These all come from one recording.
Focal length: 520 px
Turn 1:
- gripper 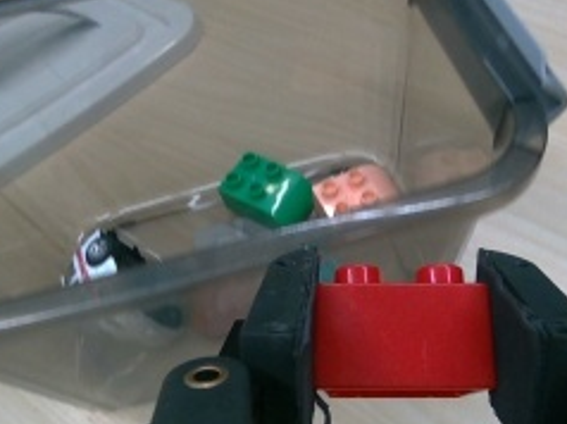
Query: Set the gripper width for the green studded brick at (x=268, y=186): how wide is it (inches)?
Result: 1.4
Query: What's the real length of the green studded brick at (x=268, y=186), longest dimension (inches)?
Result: 2.1
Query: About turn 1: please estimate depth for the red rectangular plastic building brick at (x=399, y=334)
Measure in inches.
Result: 3.7
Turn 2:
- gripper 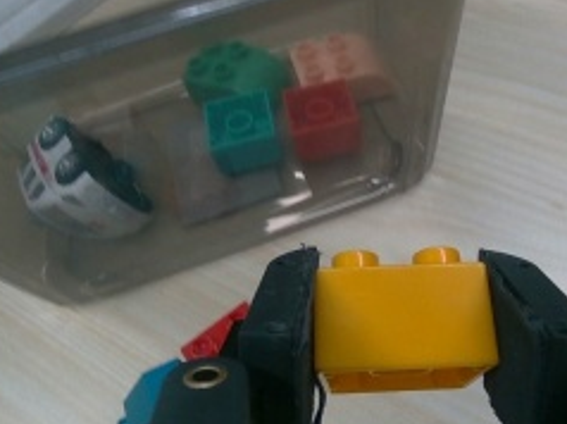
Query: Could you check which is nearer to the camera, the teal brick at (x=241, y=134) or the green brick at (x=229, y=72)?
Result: green brick
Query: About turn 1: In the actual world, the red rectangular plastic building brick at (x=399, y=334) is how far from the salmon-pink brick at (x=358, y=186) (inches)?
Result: 8.0
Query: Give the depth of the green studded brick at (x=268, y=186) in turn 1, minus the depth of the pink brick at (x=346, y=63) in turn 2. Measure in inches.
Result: 5.3
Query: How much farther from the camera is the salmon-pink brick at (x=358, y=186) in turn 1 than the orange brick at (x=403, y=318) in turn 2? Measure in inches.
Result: 7.7
